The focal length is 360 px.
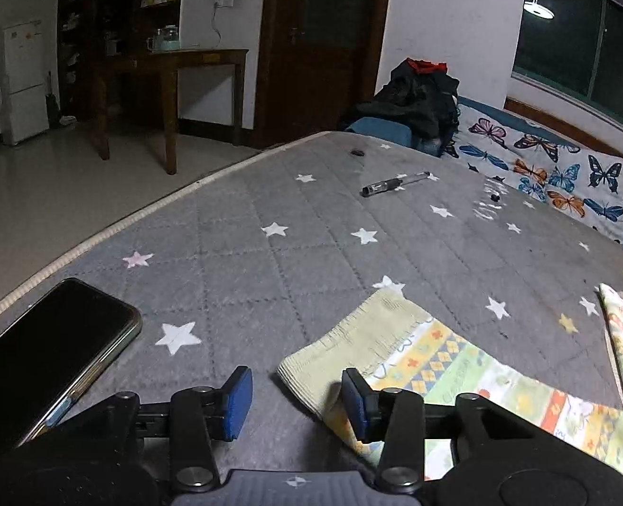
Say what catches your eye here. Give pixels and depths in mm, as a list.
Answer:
- black phone (25, 364): 137 mm
- pen (395, 184): 411 mm

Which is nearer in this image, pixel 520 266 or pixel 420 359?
pixel 420 359

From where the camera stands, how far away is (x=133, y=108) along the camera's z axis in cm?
303.3

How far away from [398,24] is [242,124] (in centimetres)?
138.8

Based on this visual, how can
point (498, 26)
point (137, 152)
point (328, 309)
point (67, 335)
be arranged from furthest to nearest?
point (137, 152), point (498, 26), point (328, 309), point (67, 335)

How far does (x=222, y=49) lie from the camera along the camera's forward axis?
7.529 feet

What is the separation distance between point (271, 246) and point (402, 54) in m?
2.05

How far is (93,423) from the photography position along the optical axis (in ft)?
0.22

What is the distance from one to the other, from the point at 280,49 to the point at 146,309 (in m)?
2.47

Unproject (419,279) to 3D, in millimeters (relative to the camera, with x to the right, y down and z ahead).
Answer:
(84, 19, 264)

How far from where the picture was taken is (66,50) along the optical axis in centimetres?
281.0

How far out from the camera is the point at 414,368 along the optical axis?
18.1 centimetres

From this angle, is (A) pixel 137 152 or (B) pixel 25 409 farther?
(A) pixel 137 152

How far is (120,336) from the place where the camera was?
0.17m

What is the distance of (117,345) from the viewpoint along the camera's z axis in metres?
0.17

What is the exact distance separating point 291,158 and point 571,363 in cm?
39.3

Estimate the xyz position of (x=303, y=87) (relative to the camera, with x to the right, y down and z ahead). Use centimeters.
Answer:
(-4.6, -115.1, 225.1)

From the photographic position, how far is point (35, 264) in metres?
1.24
